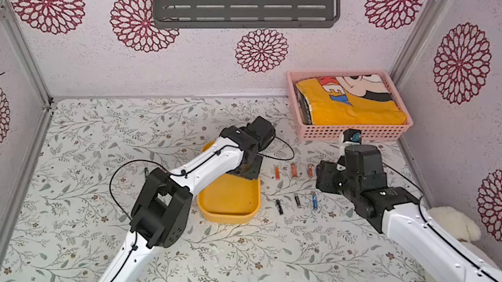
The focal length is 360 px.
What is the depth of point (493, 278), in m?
0.446
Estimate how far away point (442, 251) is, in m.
0.496
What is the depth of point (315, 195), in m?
1.002
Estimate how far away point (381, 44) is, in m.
1.143
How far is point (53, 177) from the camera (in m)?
1.045
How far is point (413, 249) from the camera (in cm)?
54.6
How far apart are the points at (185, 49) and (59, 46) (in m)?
0.391
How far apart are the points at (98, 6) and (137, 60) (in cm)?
20.8
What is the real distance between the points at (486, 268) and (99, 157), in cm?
92.4
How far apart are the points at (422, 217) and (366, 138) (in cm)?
58.7
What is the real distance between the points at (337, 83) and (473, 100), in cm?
37.0
